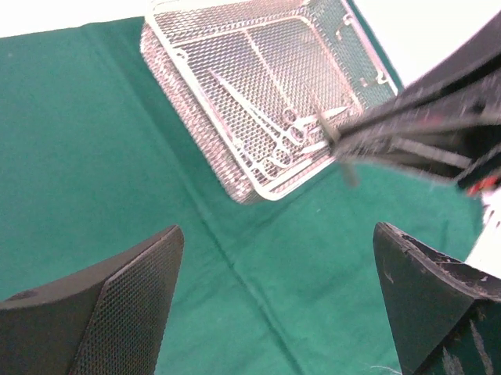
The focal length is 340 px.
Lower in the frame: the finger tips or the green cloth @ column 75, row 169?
the finger tips

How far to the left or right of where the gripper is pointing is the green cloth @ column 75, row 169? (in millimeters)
left by 196

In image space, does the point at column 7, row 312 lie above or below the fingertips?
below

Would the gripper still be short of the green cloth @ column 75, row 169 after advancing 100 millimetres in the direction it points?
yep

